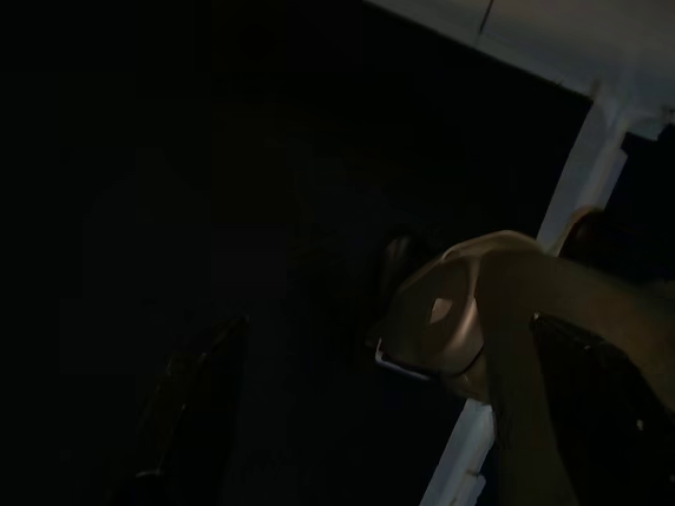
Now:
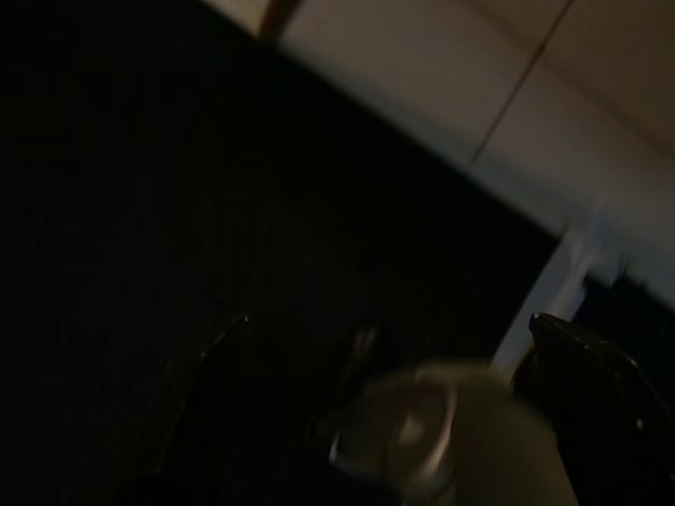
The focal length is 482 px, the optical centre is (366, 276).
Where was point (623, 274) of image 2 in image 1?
[669, 123]
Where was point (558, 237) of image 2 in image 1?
[590, 97]
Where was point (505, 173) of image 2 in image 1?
[519, 38]
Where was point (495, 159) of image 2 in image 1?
[505, 25]
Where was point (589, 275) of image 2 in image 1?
[629, 133]
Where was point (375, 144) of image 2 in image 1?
[371, 36]
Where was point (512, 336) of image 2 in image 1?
[552, 216]
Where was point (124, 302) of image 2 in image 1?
[157, 253]
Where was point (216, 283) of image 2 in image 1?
[240, 218]
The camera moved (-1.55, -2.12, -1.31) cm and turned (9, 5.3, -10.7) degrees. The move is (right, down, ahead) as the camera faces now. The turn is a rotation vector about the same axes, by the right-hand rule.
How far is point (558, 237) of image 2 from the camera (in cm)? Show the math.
Same point in image 1: (590, 97)
Lens distortion: small
Corrected for the turn = (590, 97) rotated by (-9, -5.3, 10.7) degrees = (551, 220)
Shift in y = 220 − 237 = -17 px
Pixels from centre = 220 − 276 = -56 px
Depth = (focal length × move down − pixels from centre × move ahead) / shift = (482 × (-2.12) − (-56) × (-1.31)) / (-17) = (-1021.84 − 73.36) / (-17) = -1095.2 / (-17) = 64.4 cm
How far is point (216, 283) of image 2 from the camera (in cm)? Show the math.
Same point in image 1: (240, 218)
Lens distortion: small
Corrected for the turn = (240, 218) rotated by (-9, -5.3, 10.7) degrees = (199, 266)
Shift in x = 199 − 216 = -17 px
Pixels from centre = 199 − 366 = -167 px
Depth = (focal length × move right − pixels from centre × move ahead) / shift = (482 × (-1.55) − (-167) × (-1.31)) / (-17) = (-747.1 − 218.77) / (-17) = -965.87 / (-17) = 56.8 cm
